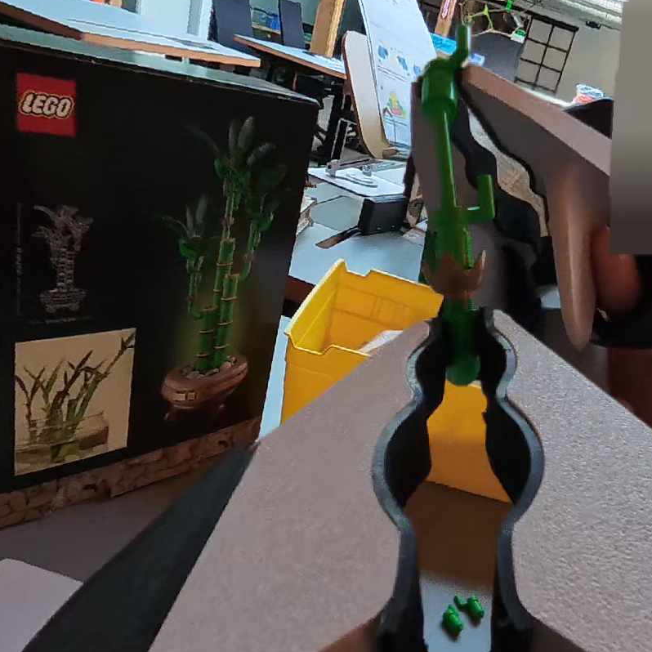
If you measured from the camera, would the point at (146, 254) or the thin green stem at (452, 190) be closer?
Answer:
The thin green stem at (452, 190)
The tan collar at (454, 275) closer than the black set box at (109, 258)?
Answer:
Yes
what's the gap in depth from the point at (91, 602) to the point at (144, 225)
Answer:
12.7 in
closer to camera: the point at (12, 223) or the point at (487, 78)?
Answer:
The point at (487, 78)
